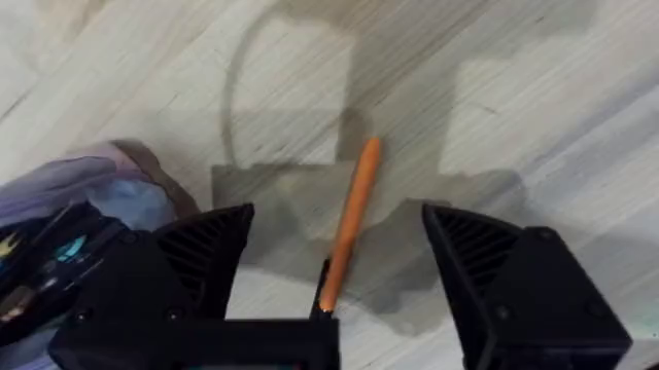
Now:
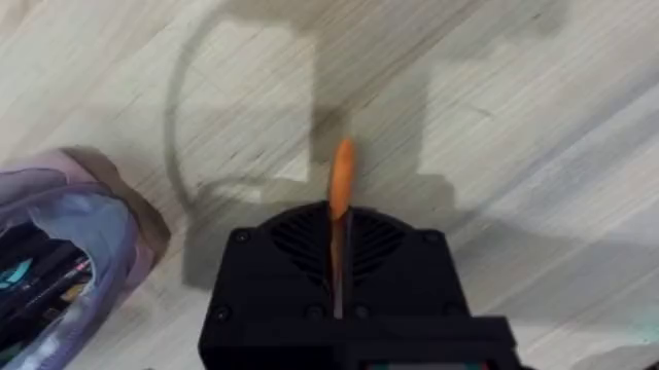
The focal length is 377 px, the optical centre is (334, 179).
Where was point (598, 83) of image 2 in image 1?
[602, 82]
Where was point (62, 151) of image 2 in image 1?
[112, 143]
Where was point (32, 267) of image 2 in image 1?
[86, 243]
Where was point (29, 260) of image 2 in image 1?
[84, 236]
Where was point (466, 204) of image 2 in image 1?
[473, 195]
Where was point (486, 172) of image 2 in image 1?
[492, 165]
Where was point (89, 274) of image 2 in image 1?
hidden
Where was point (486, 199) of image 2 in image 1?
[492, 192]
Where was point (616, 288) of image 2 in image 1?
[623, 281]
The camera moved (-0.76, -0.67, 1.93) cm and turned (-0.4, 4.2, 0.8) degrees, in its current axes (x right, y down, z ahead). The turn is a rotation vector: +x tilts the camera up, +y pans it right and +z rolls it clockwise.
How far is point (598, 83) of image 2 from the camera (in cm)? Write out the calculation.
Same point in image 1: (602, 82)
Lens distortion: small
With the camera's turn undone = (602, 82) rotated by (0.4, -4.2, -0.8) degrees = (562, 80)
Disparity in x = 562 − 598 = -36 px
Pixels from centre = 562 − 334 = 228 px
Depth = (focal length × move right − pixels from centre × move ahead) ÷ disparity = (377 × (-0.76) − 228 × 1.93) ÷ (-36) = (-286.52 − 440.04) ÷ (-36) = -726.56 ÷ (-36) = 20.2 cm
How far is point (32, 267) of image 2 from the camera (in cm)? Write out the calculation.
Same point in image 1: (86, 243)
Lens distortion: small
With the camera's turn undone = (86, 243) rotated by (0.4, -4.2, -0.8) degrees = (46, 247)
Disparity in y = 247 − 267 = -20 px
Pixels from centre = 247 − 179 = 68 px
Depth = (focal length × move down − pixels from centre × move ahead) ÷ disparity = (377 × (-0.67) − 68 × 1.93) ÷ (-20) = (-252.59 − 131.24) ÷ (-20) = -383.83 ÷ (-20) = 19.2 cm
